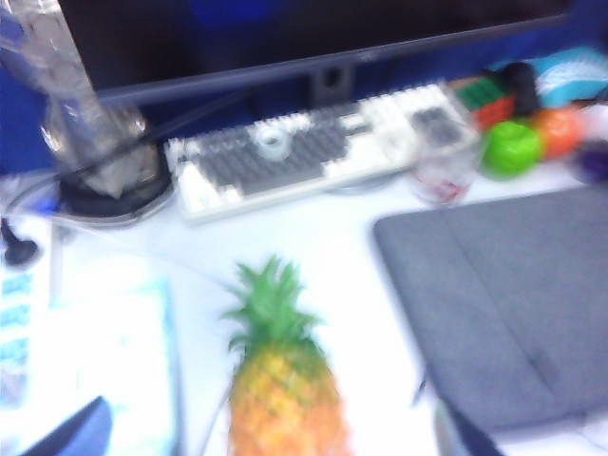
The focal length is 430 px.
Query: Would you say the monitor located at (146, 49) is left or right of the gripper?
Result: left
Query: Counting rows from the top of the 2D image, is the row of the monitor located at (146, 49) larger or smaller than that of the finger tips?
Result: smaller
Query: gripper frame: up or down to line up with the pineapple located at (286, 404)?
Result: down
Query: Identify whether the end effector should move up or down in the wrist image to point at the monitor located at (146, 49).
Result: up
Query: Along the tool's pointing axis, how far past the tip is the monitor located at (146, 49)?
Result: about 399 millimetres
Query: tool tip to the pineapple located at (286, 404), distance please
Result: about 234 millimetres
